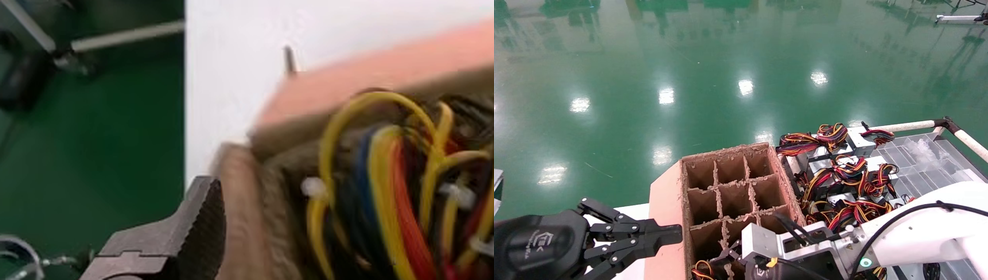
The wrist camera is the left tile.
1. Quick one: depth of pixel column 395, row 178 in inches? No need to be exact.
approx. 6 in
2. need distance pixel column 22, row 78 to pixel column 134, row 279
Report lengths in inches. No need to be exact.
approx. 78 in
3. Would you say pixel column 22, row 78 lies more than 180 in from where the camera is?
no
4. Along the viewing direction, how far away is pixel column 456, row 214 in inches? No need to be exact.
approx. 6 in
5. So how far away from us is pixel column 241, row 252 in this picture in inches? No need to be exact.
approx. 6 in
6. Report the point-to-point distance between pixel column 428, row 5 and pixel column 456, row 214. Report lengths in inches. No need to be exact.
approx. 19 in
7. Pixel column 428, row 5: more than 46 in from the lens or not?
no
